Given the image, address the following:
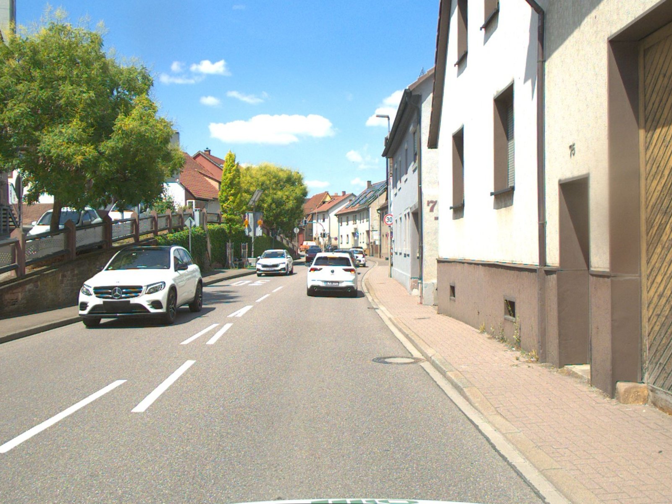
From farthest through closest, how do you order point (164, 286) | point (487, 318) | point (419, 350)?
point (164, 286), point (487, 318), point (419, 350)

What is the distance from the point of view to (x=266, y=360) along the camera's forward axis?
9.62 meters

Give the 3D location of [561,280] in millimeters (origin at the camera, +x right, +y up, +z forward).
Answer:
(2718, -324, 8192)

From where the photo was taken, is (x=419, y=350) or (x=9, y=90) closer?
(x=419, y=350)

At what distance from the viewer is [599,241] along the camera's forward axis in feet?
23.3

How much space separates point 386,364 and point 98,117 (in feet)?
38.1

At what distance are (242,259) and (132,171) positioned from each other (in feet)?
94.2

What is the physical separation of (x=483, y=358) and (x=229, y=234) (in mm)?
37965

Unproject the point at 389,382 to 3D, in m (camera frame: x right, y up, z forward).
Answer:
(0.63, -1.48, 8.08)

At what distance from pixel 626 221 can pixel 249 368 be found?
4.92 m

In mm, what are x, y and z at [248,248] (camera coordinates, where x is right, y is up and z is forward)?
(-6908, 269, 53463)

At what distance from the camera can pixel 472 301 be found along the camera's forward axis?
12796mm

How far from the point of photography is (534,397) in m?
6.91

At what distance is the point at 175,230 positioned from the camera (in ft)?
112

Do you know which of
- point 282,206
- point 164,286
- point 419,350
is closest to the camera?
point 419,350

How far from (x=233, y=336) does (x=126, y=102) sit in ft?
31.4

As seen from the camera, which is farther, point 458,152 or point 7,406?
point 458,152

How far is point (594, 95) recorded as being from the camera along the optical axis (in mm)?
7227

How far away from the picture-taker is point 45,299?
54.9 ft

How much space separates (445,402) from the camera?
6.99m

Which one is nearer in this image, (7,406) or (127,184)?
(7,406)

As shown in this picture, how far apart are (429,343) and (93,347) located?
550cm

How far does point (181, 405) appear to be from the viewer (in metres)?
6.78
